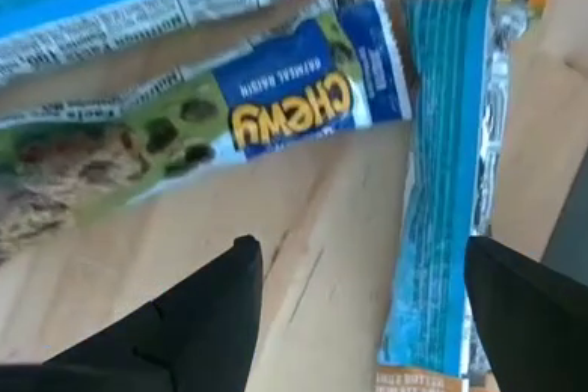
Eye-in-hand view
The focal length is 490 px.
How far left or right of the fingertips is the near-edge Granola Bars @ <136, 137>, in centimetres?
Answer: 5.6 centimetres left to line up with the near-edge Granola Bars @ <136, 137>.
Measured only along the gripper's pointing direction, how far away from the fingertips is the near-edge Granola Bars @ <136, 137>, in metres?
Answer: 0.016 metres ahead.
